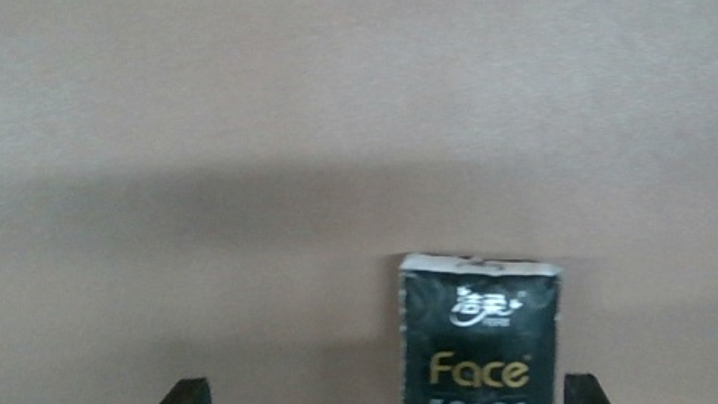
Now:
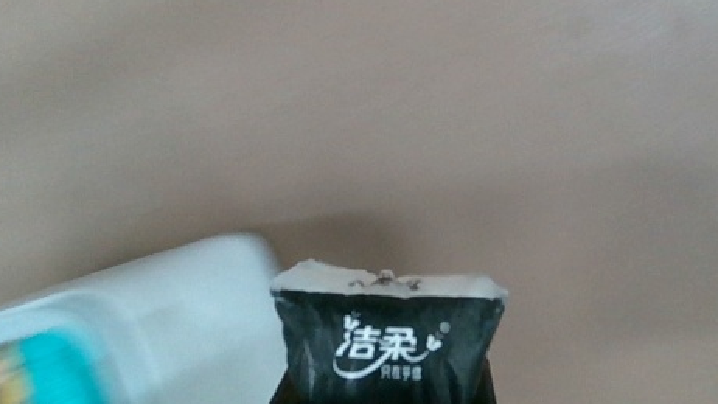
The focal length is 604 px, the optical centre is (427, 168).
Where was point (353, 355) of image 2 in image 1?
moved
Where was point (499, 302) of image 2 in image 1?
moved
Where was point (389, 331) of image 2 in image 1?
moved
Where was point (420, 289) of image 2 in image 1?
moved
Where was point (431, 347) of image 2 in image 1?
moved
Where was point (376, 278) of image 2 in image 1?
moved
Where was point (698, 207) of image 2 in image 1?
out of view
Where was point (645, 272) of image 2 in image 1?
out of view
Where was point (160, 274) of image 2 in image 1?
out of view
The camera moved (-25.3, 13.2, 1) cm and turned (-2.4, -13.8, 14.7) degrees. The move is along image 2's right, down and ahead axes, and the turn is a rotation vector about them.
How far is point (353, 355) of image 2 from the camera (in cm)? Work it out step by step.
Same point in image 1: it moved, so can't triangulate
Depth by eye ≈ 12.5 cm
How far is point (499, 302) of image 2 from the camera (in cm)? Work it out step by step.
Same point in image 1: it moved, so can't triangulate
Depth by eye ≈ 12.5 cm
